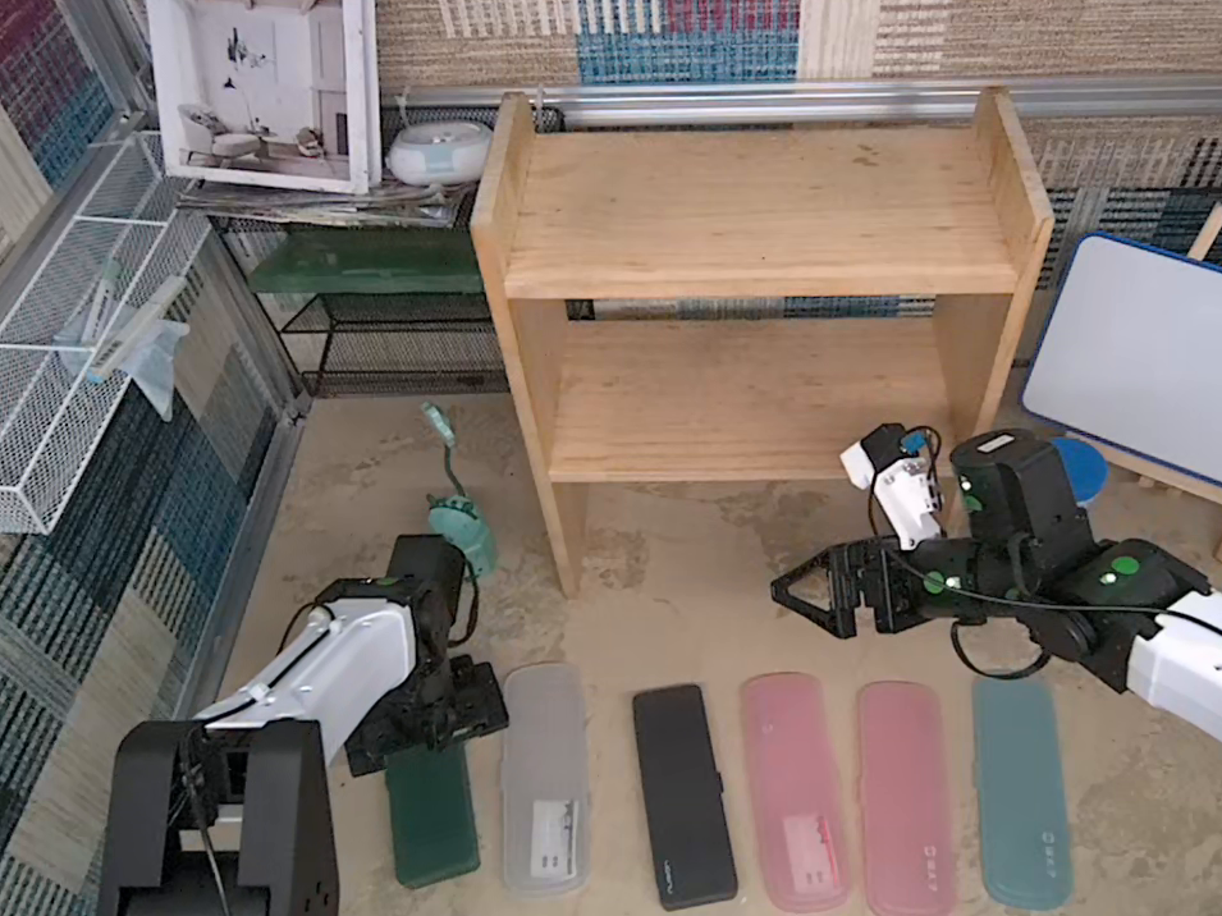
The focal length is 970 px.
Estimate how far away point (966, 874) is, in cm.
85.4
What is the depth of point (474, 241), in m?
0.670
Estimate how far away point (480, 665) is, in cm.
88.5
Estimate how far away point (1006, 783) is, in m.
0.900
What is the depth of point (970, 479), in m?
0.622
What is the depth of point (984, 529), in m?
0.630
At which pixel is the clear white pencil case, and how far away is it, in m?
(545, 787), 0.894 m
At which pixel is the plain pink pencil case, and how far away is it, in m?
(904, 772), 0.910 m
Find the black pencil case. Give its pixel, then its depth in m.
(689, 820), 0.864 m
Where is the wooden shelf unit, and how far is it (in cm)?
(669, 303), 119.1 cm
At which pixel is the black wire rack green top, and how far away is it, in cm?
(353, 306), 116.5 cm
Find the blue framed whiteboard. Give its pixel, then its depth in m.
(1131, 323), 0.969 m
